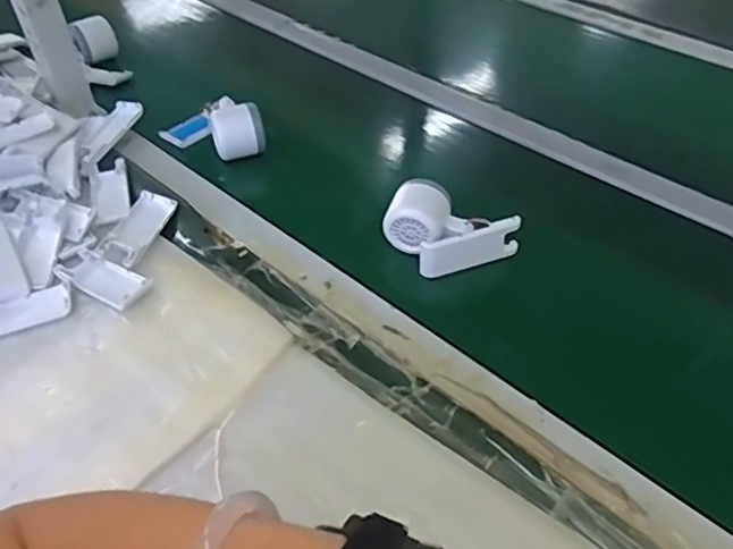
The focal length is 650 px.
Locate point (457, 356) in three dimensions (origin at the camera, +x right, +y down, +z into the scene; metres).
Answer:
(0.078, 0.070, 0.550)

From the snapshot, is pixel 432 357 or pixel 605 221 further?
pixel 605 221

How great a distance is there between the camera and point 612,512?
44.7cm

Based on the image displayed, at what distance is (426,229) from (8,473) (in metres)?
0.40

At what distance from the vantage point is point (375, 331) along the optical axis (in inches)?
22.34

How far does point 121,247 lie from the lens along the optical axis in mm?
624

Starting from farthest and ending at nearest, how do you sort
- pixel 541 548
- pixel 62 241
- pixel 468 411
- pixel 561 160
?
pixel 561 160, pixel 62 241, pixel 468 411, pixel 541 548

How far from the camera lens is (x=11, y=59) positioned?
0.95 m

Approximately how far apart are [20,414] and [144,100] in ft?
1.47

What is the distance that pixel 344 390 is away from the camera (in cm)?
52.0

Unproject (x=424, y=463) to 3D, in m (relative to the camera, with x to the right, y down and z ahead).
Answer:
(0.043, 0.140, 0.478)

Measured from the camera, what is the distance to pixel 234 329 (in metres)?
0.56

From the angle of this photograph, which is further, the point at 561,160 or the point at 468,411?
the point at 561,160

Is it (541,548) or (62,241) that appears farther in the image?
(62,241)

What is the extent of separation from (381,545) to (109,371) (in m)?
0.33

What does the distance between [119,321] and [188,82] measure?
39.6 centimetres

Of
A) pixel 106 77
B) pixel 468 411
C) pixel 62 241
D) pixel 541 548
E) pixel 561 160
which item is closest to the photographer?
pixel 541 548

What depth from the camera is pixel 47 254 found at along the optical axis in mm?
626

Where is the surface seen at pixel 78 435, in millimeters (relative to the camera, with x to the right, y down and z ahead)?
(-217, 121, 488)

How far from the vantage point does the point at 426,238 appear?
0.61 m

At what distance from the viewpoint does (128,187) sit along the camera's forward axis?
707 millimetres

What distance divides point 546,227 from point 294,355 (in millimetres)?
286

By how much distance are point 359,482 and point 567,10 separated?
35.48 inches
